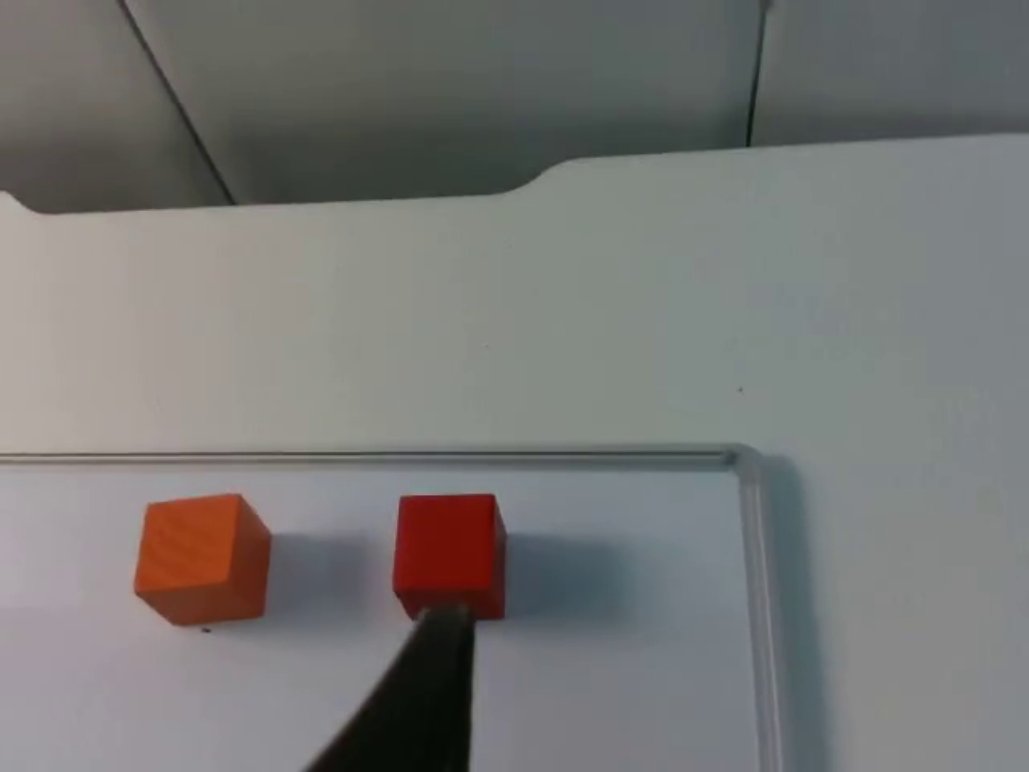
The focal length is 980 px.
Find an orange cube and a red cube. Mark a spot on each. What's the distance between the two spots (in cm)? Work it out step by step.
Orange cube: at (201, 557), depth: about 48.8 cm
Red cube: at (449, 550), depth: about 47.4 cm
Difference across the image: about 12.4 cm
Depth difference = 48.8 - 47.4 = 1.4 cm
Total distance = sqrt(difference across the image^2 + depth difference^2) = sqrt(12.4^2 + 1.4^2) = 12.5 cm
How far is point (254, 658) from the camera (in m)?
0.52
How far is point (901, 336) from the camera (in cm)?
56.9
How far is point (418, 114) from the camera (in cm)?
69.0
